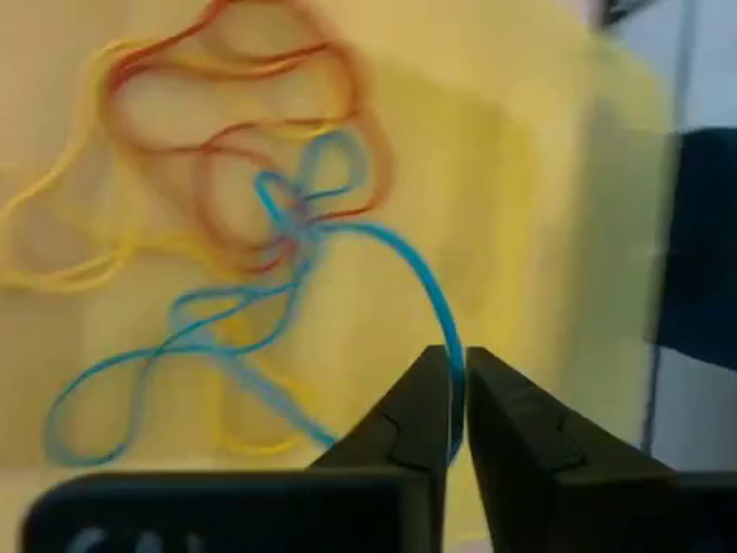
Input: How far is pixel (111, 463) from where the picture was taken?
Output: 167mm
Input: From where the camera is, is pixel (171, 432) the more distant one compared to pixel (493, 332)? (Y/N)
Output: N
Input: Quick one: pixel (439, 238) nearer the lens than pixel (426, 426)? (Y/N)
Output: N
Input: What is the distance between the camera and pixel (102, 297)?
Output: 164mm
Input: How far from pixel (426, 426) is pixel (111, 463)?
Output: 141mm
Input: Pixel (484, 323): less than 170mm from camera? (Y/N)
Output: N
